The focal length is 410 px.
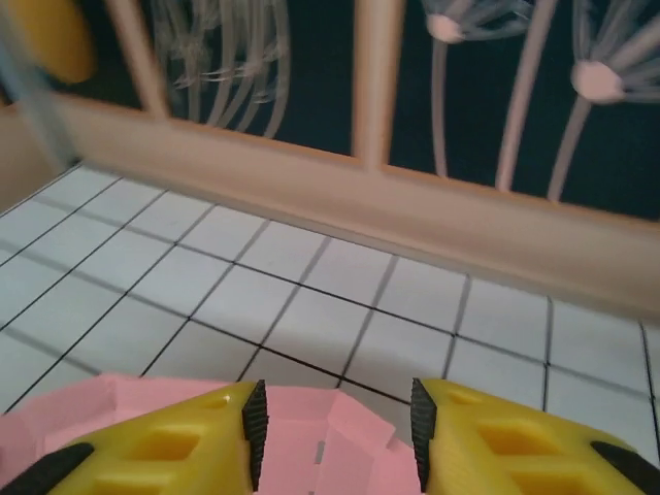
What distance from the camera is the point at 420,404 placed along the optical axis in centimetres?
8.5

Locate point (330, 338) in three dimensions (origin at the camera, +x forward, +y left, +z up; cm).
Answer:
(46.7, -0.1, -10.0)

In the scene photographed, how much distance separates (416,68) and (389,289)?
10.13 inches

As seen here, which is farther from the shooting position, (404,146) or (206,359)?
(404,146)

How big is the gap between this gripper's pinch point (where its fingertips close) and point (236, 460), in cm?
3.0

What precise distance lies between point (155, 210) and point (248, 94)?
0.797 feet

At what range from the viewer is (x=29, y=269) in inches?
21.73

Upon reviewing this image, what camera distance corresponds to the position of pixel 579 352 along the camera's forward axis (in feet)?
1.47

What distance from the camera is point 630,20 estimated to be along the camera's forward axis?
0.33 metres

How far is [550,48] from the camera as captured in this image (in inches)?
14.49

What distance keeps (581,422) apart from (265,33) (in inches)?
21.03

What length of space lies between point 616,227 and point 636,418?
0.20m

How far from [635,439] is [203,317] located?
46.5 cm

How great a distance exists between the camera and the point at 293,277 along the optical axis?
534 mm

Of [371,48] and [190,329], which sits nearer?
[371,48]

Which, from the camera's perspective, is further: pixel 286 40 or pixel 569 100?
pixel 286 40

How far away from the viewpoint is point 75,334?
0.48 metres

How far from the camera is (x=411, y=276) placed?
20.94 inches

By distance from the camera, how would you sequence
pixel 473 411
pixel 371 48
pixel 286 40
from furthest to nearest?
pixel 286 40 → pixel 371 48 → pixel 473 411

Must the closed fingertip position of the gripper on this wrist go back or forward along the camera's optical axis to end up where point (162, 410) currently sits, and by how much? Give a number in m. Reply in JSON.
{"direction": "back", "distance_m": 0.018}

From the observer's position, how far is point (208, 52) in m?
0.52

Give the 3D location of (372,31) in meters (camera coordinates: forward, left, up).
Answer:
(0.421, -0.045, 0.229)

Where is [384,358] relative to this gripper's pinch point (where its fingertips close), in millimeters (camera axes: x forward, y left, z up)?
(355, -58, -83)

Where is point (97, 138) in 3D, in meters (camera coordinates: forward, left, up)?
(0.727, 0.418, 0.204)

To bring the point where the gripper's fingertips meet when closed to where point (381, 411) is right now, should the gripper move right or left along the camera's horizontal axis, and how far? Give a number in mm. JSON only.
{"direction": "right", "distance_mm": 49}

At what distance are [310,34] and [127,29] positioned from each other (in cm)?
27.9

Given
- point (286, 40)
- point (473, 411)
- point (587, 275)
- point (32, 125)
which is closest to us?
point (473, 411)
